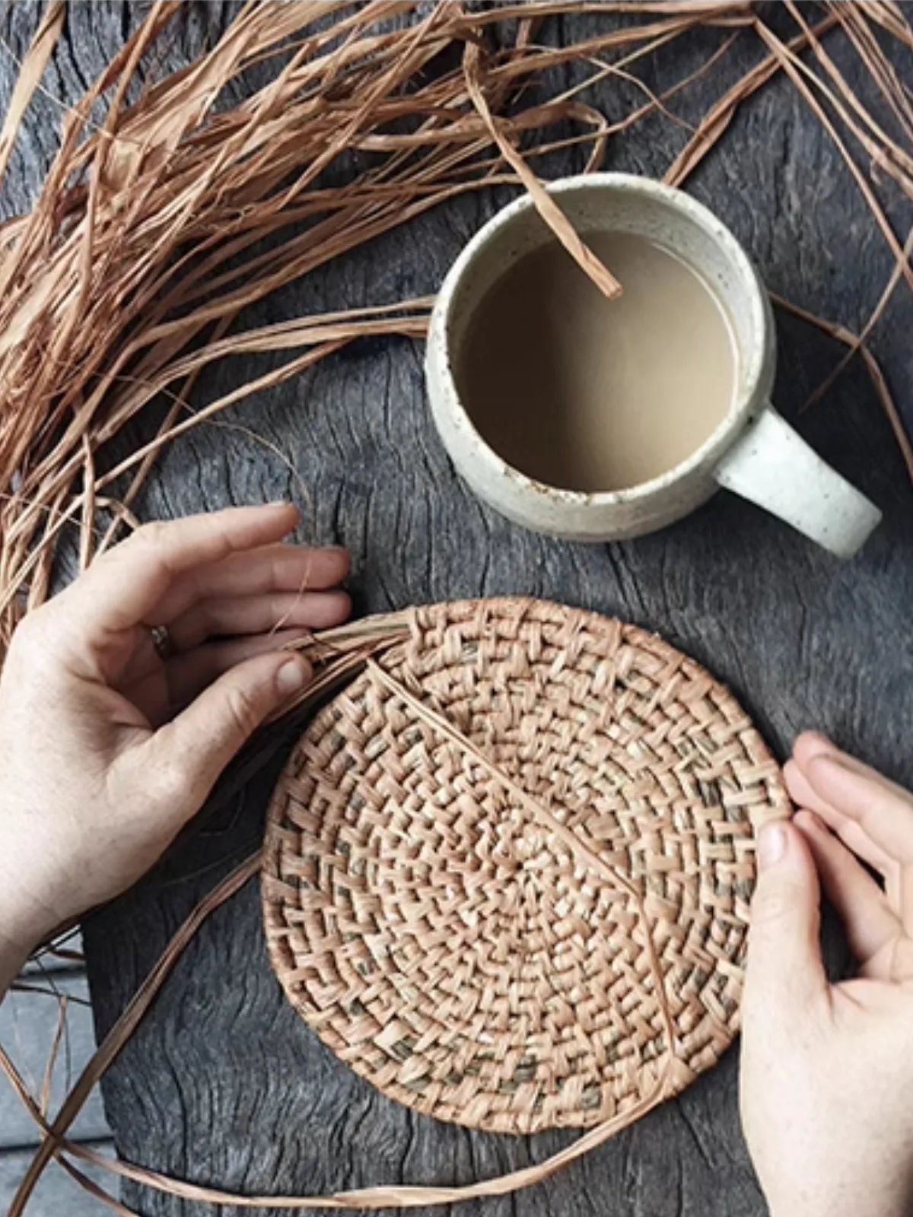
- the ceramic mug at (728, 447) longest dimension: 5 inches.
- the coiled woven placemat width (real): 6 inches.
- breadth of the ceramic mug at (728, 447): 4 inches.
